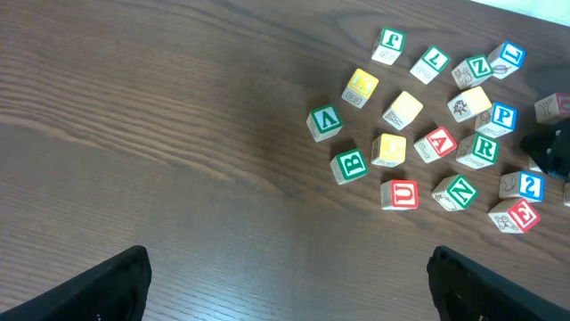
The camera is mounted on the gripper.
the yellow block located at (362, 83) span across: 0.030 m
